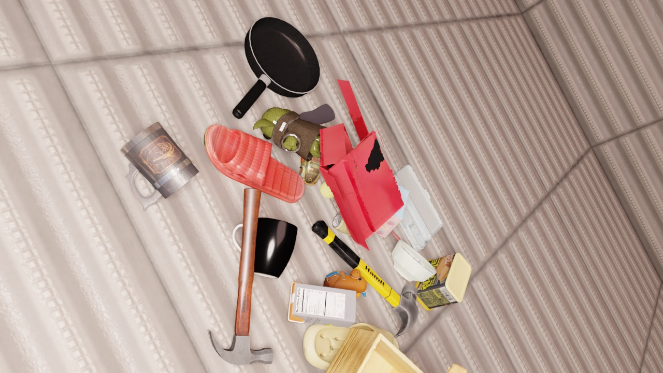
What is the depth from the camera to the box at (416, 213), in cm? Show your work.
Edges: (395, 172), (429, 241)
Actual span across the line of sight ~ 20.6 cm
Span in pixels = sqrt((429 - 395)**2 + (241 - 172)**2) = 77 px
Focal length ~ 480 px
Depth = focal length * actual span / span in pixels = 480 * 20.6 / 77 = 128.4 cm
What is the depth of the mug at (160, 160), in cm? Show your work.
Edges: (132, 138), (173, 193)
Actual span across the line of sight ~ 11.6 cm
Span in pixels = sqrt((173 - 132)**2 + (193 - 138)**2) = 69 px
Depth = focal length * actual span / span in pixels = 480 * 11.6 / 69 = 80.7 cm
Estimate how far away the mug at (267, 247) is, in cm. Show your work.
Edges: (231, 236), (296, 236)
Actual span across the line of sight ~ 12.2 cm
Span in pixels = 296 - 231 = 65 px
Depth = focal length * actual span / span in pixels = 480 * 12.2 / 65 = 90.1 cm
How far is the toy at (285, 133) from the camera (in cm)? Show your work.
Edges: (254, 122), (320, 156)
Actual span across the line of sight ~ 15.8 cm
Span in pixels = sqrt((320 - 254)**2 + (156 - 122)**2) = 74 px
Depth = focal length * actual span / span in pixels = 480 * 15.8 / 74 = 102.5 cm
